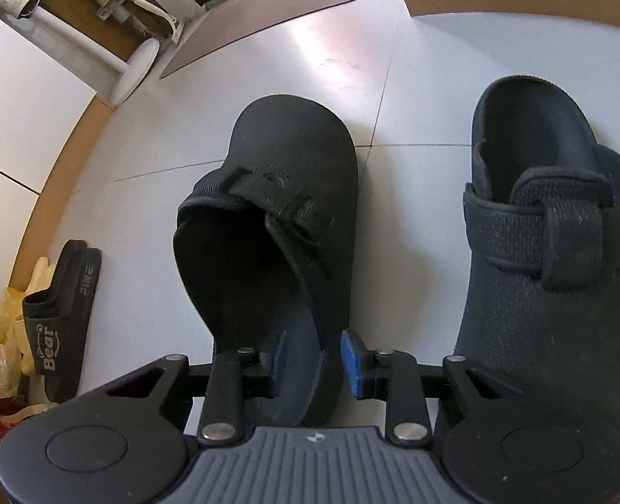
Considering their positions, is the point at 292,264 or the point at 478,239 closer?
the point at 478,239

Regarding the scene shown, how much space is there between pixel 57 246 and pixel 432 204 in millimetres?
889

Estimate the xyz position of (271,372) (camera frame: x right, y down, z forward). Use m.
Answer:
(-0.012, 0.036, 0.093)

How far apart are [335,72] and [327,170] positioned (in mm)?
194

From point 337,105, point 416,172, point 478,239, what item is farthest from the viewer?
point 337,105

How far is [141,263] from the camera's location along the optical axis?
394 mm

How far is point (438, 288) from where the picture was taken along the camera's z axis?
203 millimetres

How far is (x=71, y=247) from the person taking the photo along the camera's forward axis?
1.653ft

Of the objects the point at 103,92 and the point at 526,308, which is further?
the point at 103,92

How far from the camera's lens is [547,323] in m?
0.102

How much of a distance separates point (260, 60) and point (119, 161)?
0.387m

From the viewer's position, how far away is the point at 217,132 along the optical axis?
1.365ft

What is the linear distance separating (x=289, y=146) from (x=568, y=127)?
20.3cm

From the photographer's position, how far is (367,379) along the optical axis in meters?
0.091

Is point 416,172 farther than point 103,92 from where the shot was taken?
No

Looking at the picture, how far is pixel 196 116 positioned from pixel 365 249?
39.4 cm

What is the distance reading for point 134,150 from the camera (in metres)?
0.574

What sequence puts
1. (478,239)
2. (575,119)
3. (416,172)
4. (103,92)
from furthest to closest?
(103,92)
(416,172)
(575,119)
(478,239)

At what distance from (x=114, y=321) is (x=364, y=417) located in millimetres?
364

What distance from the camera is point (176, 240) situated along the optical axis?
204 millimetres

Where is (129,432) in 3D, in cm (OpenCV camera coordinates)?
(-3.5, 3.4, 4.8)

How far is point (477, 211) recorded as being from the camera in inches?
4.86

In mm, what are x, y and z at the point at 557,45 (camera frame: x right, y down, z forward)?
(255, -218, 211)
